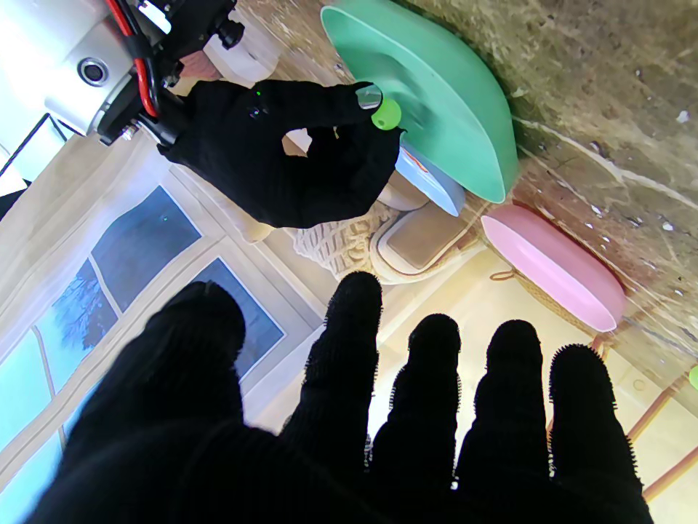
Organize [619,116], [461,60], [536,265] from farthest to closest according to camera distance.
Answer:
[536,265], [461,60], [619,116]

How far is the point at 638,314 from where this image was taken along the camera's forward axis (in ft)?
0.940

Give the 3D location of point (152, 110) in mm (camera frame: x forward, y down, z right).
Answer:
(227, -83, -107)

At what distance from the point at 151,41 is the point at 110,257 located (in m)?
0.752

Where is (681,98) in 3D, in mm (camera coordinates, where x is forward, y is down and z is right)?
(105, -47, 95)

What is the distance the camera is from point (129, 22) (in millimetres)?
202

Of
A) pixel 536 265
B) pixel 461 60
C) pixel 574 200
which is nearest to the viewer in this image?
pixel 461 60

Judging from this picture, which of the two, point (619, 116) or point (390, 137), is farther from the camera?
point (390, 137)

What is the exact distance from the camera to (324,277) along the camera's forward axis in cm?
68.5

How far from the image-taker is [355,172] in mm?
260

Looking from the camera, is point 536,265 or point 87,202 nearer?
point 536,265

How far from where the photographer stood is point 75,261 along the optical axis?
882mm

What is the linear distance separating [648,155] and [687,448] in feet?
1.769

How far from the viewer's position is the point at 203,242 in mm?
785

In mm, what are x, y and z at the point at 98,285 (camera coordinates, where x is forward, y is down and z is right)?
(838, 48, -501)

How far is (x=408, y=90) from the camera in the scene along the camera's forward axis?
0.257 m

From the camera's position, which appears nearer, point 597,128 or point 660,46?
point 660,46

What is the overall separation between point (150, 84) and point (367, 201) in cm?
13.7

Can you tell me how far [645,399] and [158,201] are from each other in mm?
928

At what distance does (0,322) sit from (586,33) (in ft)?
3.766

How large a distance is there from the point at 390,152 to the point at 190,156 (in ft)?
0.394

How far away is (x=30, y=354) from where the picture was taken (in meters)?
0.841

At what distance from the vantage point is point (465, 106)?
166 millimetres
